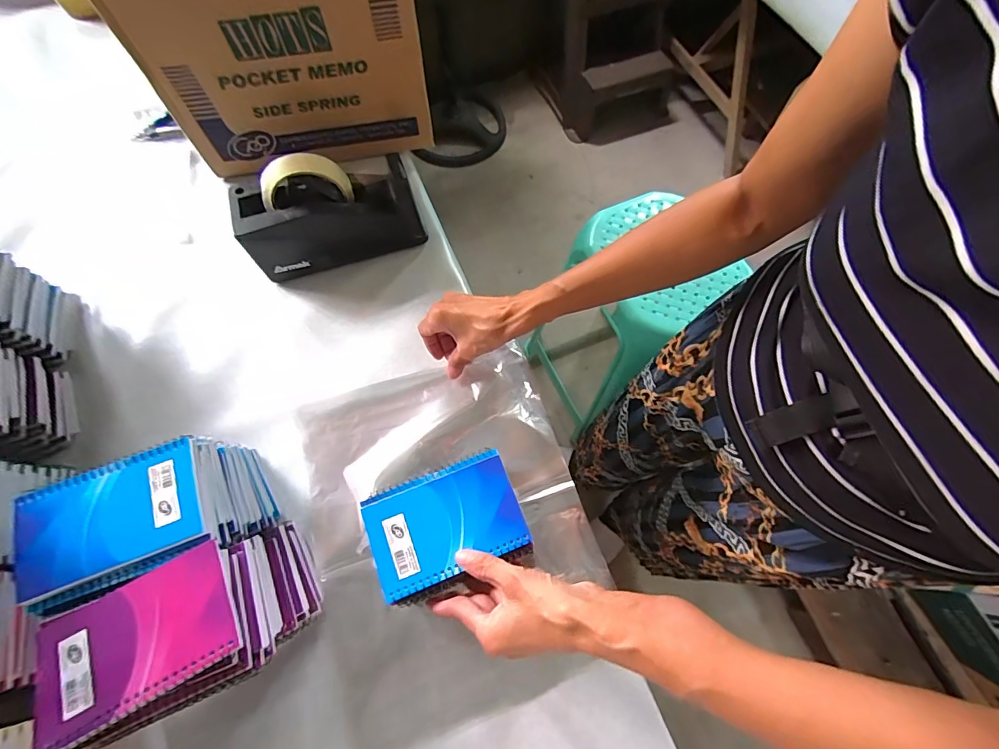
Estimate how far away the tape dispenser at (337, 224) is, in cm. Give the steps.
Edges: (234, 237), (411, 189)
Real span ≈ 21.7 cm
Apparent span = √((411 − 234)² + (237 − 189)²) = 183 px
Focal length ≈ 440 px
Depth = focal length × real span ÷ apparent span = 440 × 21.7 ÷ 183 = 52.2 cm
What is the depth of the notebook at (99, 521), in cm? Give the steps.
Edges: (13, 557), (198, 485)
Real span ≈ 15.6 cm
Apparent span = √((198 − 13)² + (557 − 485)²) = 199 px
Depth = focal length × real span ÷ apparent span = 440 × 15.6 ÷ 199 = 34.5 cm
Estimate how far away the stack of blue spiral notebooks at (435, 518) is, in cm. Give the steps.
Edges: (372, 560), (519, 503)
Real span ≈ 14.2 cm
Apparent span = √((519 − 372)² + (560 − 503)²) = 158 px
Depth = focal length × real span ÷ apparent span = 440 × 14.2 ÷ 158 = 39.5 cm
